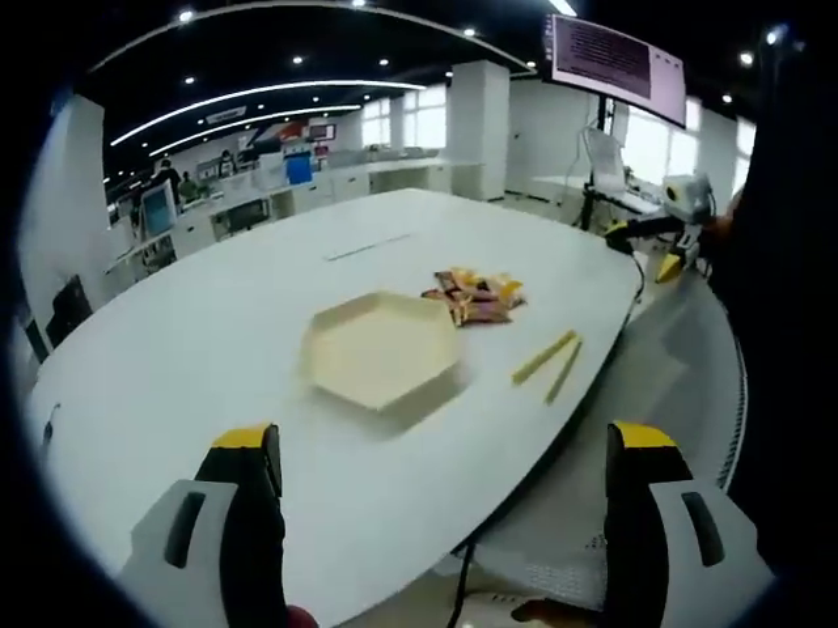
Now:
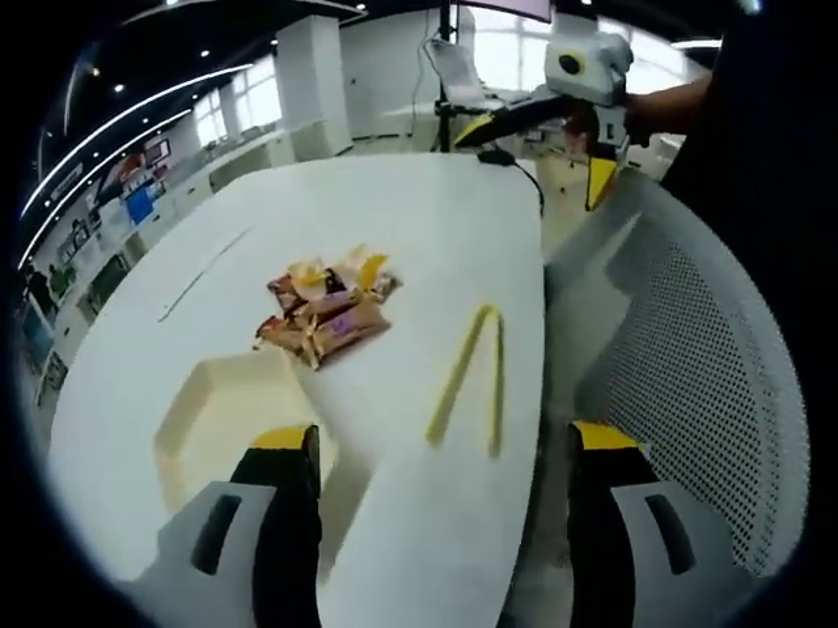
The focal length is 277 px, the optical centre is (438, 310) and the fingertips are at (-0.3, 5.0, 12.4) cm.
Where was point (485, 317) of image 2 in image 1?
[571, 338]
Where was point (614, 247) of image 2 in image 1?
[668, 324]
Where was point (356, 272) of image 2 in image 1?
[501, 286]
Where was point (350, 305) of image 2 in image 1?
[492, 300]
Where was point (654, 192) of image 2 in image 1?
[700, 288]
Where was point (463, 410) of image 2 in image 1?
[539, 374]
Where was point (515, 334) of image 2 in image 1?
[586, 352]
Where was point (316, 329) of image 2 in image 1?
[468, 303]
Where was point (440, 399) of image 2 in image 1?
[529, 363]
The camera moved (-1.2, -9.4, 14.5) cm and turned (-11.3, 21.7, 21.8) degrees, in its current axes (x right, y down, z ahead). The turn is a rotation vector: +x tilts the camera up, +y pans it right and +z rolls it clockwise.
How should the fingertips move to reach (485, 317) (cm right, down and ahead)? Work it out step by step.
In image 1: (571, 338)
Lens distortion: small
With the camera's turn undone = (571, 338) rotated by (11.3, -21.7, -21.8) degrees = (451, 255)
Disparity in y = 255 - 317 = -62 px
Pixels from centre = 255 - 310 = -55 px
Depth = (focal length * move down - pixels from centre * move ahead) / disparity = (277 * (-9.4) - (-55) * 14.5) / (-62) = (-2603.8 - (-797.5)) / (-62) = -1806.3 / (-62) = 29.1 cm
Right of the camera = (x - centre x) * depth / focal length = (485 - 438) * 29.1 / 277 = 4.9 cm
Down from the camera = (y - centre y) * depth / focal length = (317 - 310) * 29.1 / 277 = 0.7 cm
From the fingertips = (right, down, depth) - fingertips = (4.9, 0.7, 29.1) - (-0.3, 5.0, 12.4) = (5.2, -4.3, 16.7) cm
If I closed now, would that point be between the fingertips? no
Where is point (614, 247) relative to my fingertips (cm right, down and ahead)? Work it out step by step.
In image 1: (668, 324)
Lens distortion: too large to triangulate
Depth by eye ~ 24.0 cm
Right of the camera ~ 18.3 cm
Down from the camera ~ -6.5 cm
From the fingertips = (right, down, depth) - fingertips = (18.3, -6.5, 24.0) - (-0.3, 5.0, 12.4) = (18.6, -11.5, 11.6) cm
If I closed now, would that point be between the fingertips? no
